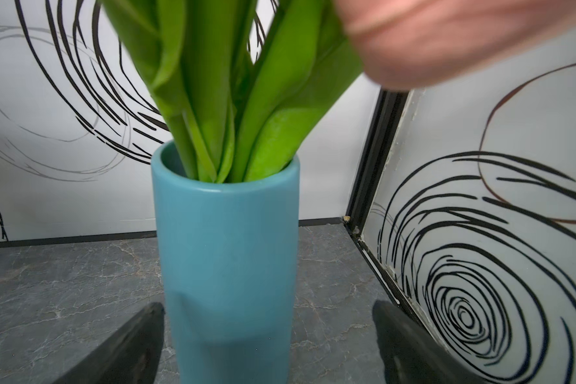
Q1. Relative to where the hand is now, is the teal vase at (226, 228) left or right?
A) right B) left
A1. B

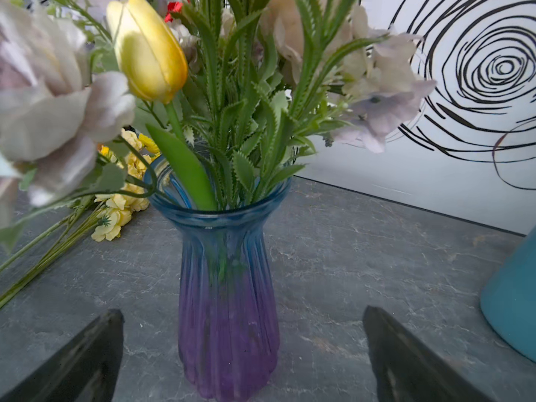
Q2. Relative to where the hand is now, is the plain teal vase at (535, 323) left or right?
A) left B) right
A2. B

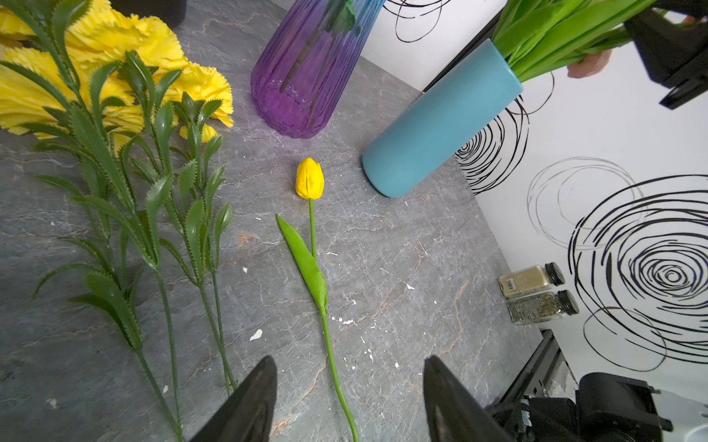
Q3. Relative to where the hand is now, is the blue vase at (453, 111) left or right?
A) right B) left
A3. A

